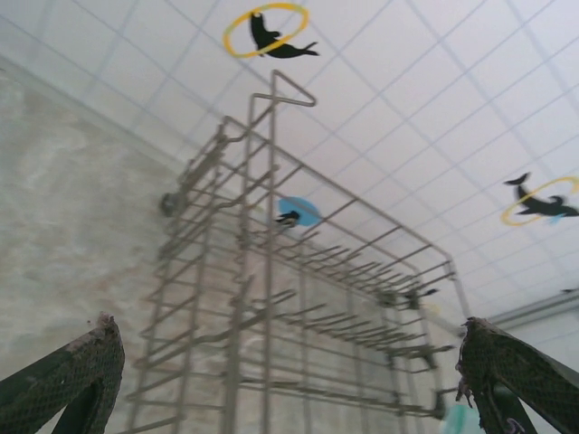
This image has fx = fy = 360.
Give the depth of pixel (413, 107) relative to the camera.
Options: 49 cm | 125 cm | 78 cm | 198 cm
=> 49 cm
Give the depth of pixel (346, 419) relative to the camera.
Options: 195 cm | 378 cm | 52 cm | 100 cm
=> 52 cm
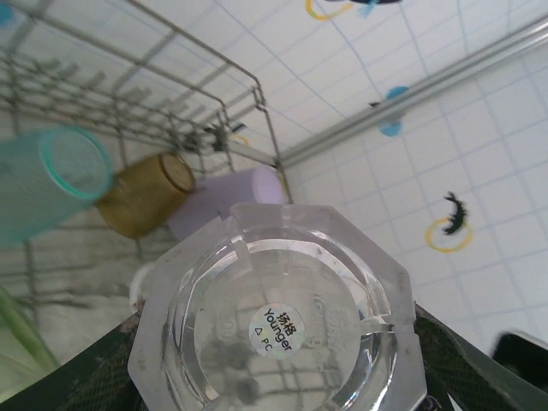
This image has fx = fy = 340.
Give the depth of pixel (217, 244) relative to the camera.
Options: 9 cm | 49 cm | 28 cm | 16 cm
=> 9 cm
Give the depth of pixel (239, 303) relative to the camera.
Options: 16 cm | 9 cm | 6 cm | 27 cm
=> 9 cm
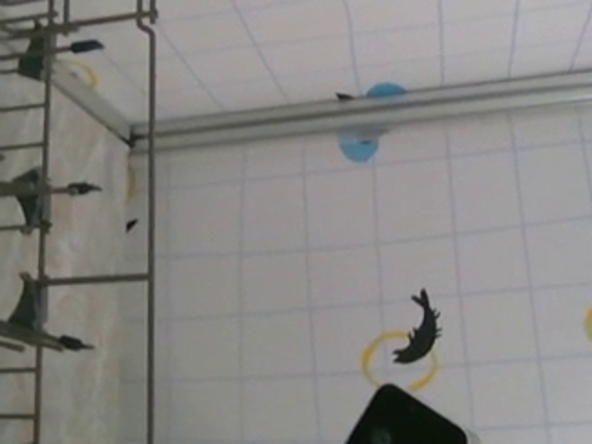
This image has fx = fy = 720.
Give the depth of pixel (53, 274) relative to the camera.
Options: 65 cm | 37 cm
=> 65 cm
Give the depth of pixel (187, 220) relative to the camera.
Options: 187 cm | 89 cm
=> 89 cm
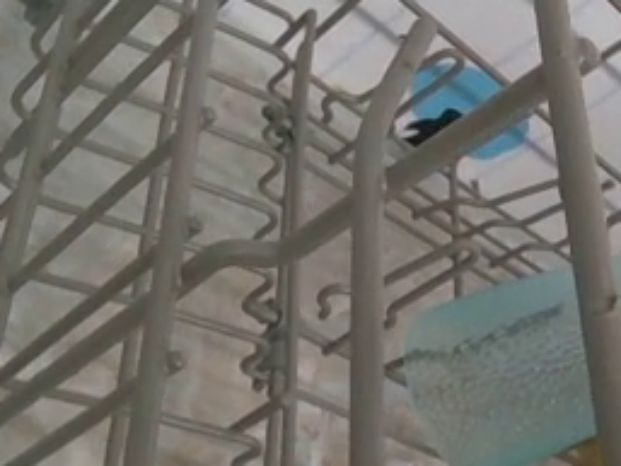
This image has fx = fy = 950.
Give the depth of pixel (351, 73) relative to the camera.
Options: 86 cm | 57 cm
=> 57 cm
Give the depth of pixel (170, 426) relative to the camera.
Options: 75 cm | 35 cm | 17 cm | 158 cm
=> 35 cm
